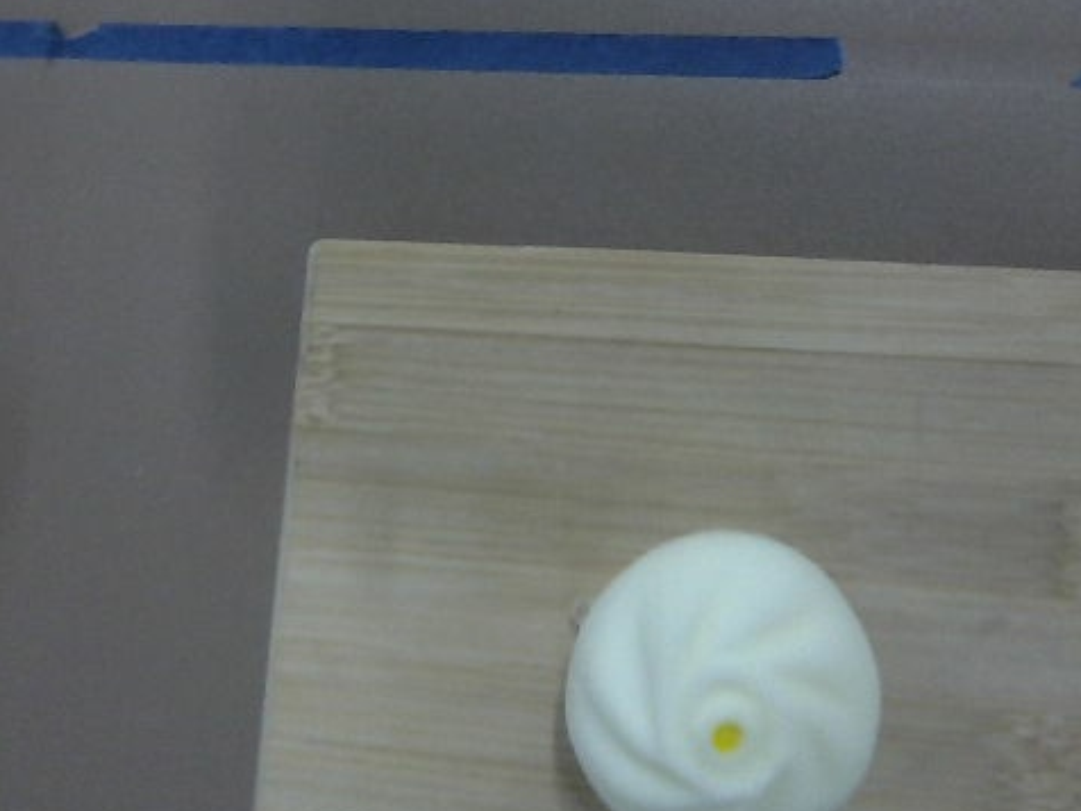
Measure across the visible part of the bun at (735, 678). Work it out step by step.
True size ≈ 5.8 cm
Endpoints: (566, 678), (880, 678)
Size in pixels = 880 - 566 = 314 px
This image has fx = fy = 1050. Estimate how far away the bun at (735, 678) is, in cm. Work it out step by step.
Depth = focal length * true size / size in pixels = 1050 * 5.8 / 314 = 19.4 cm
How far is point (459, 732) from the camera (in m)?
0.218
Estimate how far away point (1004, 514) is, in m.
0.211
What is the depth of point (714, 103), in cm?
24.5
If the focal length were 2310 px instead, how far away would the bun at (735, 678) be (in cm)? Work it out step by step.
Depth = focal length * true size / size in pixels = 2310 * 5.8 / 314 = 42.7 cm
